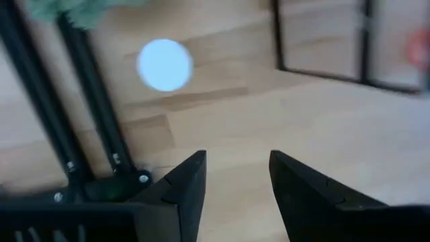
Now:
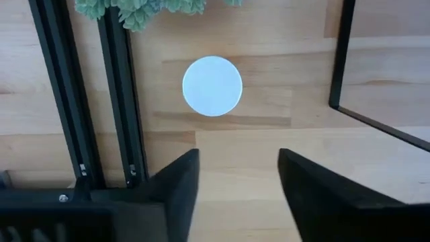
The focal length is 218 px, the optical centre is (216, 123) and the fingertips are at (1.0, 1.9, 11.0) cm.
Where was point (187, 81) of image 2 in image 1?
[148, 69]
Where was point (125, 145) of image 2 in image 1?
[106, 138]
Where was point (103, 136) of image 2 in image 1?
[84, 133]
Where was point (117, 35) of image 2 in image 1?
[76, 38]
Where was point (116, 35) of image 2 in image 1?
[75, 38]
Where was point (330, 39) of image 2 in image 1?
[265, 11]
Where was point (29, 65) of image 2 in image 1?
out of view
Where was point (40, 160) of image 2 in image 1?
[30, 168]
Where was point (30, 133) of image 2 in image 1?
[15, 144]
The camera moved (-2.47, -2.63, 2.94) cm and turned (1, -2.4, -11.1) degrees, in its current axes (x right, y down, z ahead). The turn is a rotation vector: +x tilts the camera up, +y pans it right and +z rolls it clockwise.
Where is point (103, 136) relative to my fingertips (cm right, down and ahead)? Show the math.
In image 1: (84, 133)
Lens distortion: small
Without the rotation = (84, 133) rotated by (-1, 2.4, 11.1) degrees = (96, 112)
Shift in y = 112 - 136 = -24 px
Pixels from centre = 112 - 123 = -11 px
Depth = (focal length · move down - pixels from centre · move ahead) / shift = (218 · (-2.63) - (-11) · 2.94) / (-24) = (-573.34 - (-32.34)) / (-24) = -541 / (-24) = 22.5 cm
Right of the camera = (x - centre x) · depth / focal length = (103 - 216) · 22.5 / 218 = -11.7 cm
Down from the camera = (y - centre y) · depth / focal length = (136 - 123) · 22.5 / 218 = 1.3 cm
Offset = (right, down, depth) - fingertips = (-11.7, 1.3, 22.5) - (1.0, 1.9, 11.0) = (-12.7, -0.6, 11.5) cm
Between the fingers? no
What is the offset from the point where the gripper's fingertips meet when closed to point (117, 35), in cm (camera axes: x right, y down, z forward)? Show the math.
In image 1: (76, 38)
Lens distortion: small, but the parallax is too slight for a reliable depth
Estimated depth ≈ 19.2 cm
Right of the camera = (x - centre x) · depth / focal length = (117 - 216) · 19.2 / 218 = -8.7 cm
Down from the camera = (y - centre y) · depth / focal length = (35 - 123) · 19.2 / 218 = -7.8 cm
Offset = (right, down, depth) - fingertips = (-8.7, -7.8, 19.2) - (1.0, 1.9, 11.0) = (-9.7, -9.7, 8.2) cm
Between the fingers? no
